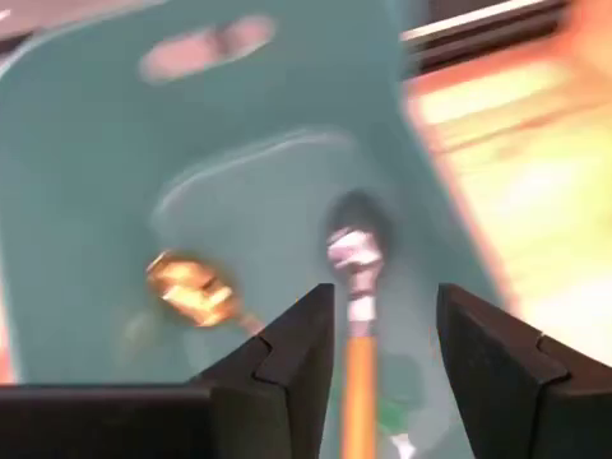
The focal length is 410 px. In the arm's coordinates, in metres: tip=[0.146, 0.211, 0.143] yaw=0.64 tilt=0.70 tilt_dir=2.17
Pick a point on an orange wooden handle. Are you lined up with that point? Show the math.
Orange wooden handle: at (360, 384)
Going straight down, the gripper lands at: (361, 347)
Gap right in the picture ≈ -0.001 m
Gap up in the picture ≈ -0.021 m
Picture right, in the arm's axes = (cos(yaw), sin(yaw)) = (cos(0.64), sin(0.64)) = (0.802, 0.597)
Picture up, in the arm's axes = (-sin(yaw), cos(yaw)) = (-0.597, 0.802)
Move = gap right × picture right + gap up × picture up = -0.001 × (0.802, 0.597) + (-0.021) × (-0.597, 0.802) = (0.012, -0.017) m
Goal = tip + move = (0.146, 0.211) + (0.012, -0.017) = (0.158, 0.194) m
Distance to move = √(0.012² + (-0.017)²) = 0.021 m
Lined up (within 0.02 m)? 0.021 ≥ 0.02, so no
